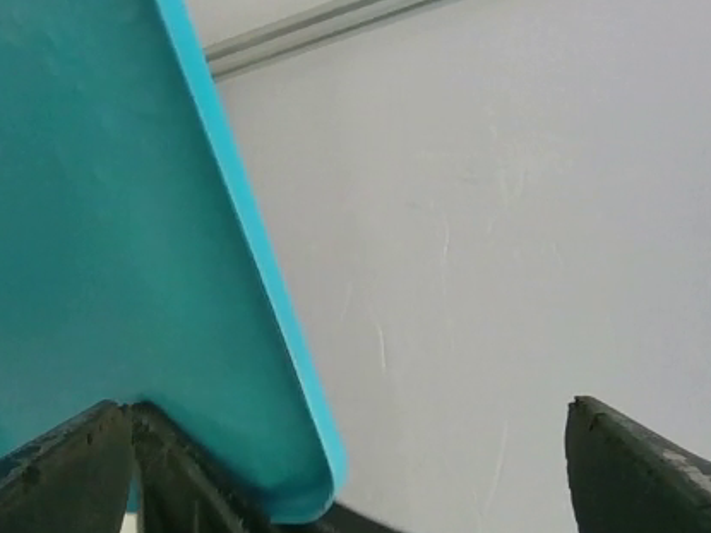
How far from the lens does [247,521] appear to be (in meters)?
0.231

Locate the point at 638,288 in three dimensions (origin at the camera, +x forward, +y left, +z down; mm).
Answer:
(650, -249, 20)

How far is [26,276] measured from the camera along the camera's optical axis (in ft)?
0.748

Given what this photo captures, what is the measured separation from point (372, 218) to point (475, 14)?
235 mm

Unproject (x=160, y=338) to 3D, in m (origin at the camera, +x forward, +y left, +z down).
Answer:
(0.222, 0.059, 0.022)

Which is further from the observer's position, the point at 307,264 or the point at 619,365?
the point at 307,264

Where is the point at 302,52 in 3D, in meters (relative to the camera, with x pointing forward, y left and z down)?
(0.847, 0.060, -0.238)

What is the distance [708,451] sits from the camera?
595mm

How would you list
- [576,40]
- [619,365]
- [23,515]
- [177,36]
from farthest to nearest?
[576,40], [619,365], [177,36], [23,515]

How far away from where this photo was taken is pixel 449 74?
0.772 m

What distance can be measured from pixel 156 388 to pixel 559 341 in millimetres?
496

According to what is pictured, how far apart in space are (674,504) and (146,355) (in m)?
0.169

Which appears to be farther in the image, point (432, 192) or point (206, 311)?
point (432, 192)

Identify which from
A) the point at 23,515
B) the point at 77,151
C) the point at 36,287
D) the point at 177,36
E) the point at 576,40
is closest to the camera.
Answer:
the point at 23,515

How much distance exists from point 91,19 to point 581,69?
0.621 metres

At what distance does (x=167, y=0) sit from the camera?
175mm

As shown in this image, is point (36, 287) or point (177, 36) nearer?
point (177, 36)

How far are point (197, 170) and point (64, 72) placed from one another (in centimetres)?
4.2

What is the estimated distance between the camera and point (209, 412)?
0.229 m

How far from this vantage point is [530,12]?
2.484ft

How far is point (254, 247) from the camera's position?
0.192m

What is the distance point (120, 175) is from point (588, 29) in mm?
637

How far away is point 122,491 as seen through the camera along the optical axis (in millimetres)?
138
